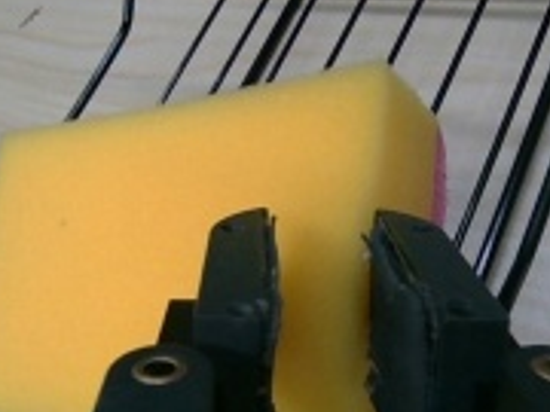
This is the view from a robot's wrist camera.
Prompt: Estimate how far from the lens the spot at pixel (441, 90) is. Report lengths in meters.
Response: 0.196 meters

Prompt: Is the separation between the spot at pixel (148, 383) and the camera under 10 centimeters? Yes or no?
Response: yes

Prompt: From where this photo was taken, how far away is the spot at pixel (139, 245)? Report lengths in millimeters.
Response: 139 millimeters

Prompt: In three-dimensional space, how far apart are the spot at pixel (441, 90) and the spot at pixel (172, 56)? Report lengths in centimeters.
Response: 12.4 centimeters

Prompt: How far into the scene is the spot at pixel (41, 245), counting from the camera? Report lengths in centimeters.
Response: 16.2 centimeters

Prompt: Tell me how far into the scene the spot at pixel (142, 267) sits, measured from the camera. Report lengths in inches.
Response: 5.3 inches

